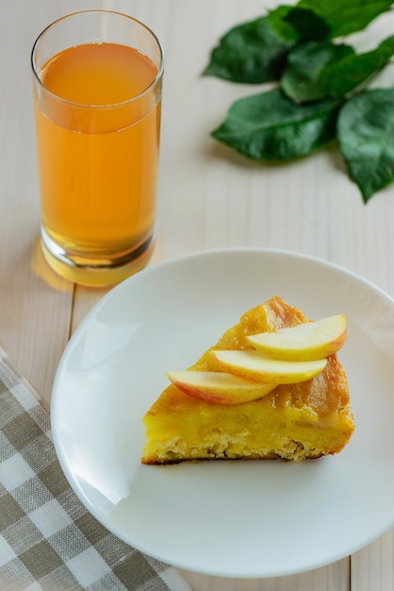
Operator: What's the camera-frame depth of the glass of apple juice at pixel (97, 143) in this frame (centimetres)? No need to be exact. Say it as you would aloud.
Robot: sixty-seven centimetres
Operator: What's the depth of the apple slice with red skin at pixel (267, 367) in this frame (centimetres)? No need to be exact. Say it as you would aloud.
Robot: sixty-four centimetres
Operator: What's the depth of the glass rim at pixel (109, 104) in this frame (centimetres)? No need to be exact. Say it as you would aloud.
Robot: sixty-seven centimetres
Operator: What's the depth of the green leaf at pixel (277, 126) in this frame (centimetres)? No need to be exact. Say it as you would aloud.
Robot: eighty centimetres
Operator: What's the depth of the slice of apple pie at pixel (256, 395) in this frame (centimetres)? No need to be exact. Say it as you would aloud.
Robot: sixty-five centimetres
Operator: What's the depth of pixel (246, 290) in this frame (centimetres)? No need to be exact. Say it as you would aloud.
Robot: seventy-two centimetres
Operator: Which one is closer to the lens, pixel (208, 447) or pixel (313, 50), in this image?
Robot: pixel (208, 447)
